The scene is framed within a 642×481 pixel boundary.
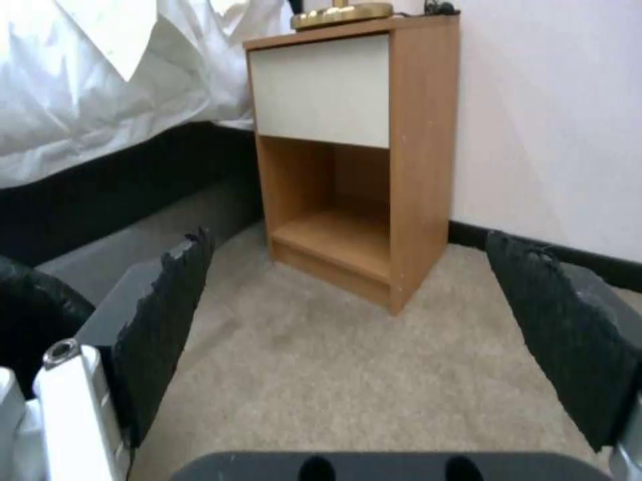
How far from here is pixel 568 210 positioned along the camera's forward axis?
73.2cm

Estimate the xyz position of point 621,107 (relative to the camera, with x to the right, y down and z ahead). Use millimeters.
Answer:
(583, -196, 635)

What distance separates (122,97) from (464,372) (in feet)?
2.371

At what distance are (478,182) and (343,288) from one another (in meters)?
0.405

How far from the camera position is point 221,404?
57.0 centimetres

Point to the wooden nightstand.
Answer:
(354, 153)

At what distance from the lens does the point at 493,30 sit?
0.732 meters

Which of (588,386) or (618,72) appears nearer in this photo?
(588,386)

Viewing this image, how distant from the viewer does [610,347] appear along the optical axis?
2.87 inches

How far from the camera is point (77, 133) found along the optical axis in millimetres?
566

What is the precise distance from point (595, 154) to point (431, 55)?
0.380 metres

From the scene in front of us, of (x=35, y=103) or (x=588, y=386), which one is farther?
(x=35, y=103)

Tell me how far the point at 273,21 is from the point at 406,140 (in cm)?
52.3

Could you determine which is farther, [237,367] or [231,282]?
[231,282]

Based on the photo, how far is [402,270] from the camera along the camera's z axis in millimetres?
696

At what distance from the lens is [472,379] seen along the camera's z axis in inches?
21.99

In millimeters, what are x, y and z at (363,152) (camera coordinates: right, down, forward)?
(126, -207, 1016)

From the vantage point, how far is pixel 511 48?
0.720 meters
